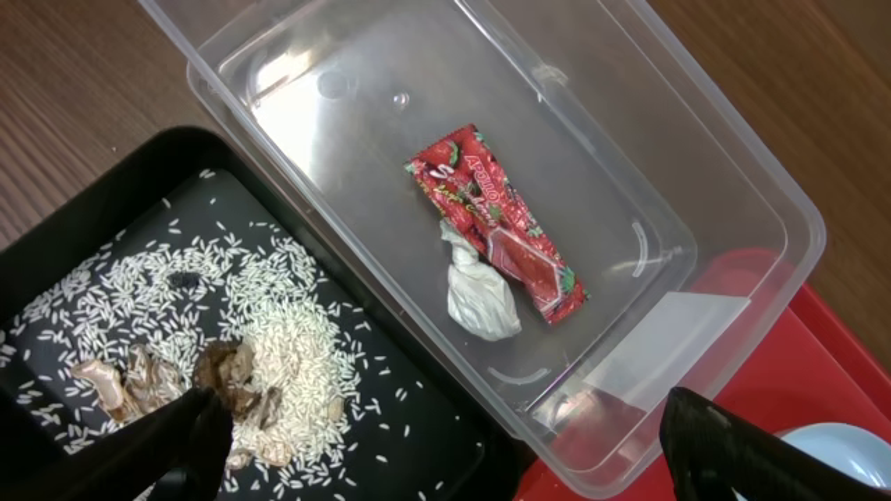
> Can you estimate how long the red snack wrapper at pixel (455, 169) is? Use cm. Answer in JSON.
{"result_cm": 13.4}
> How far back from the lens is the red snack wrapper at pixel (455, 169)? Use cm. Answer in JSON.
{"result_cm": 28.1}
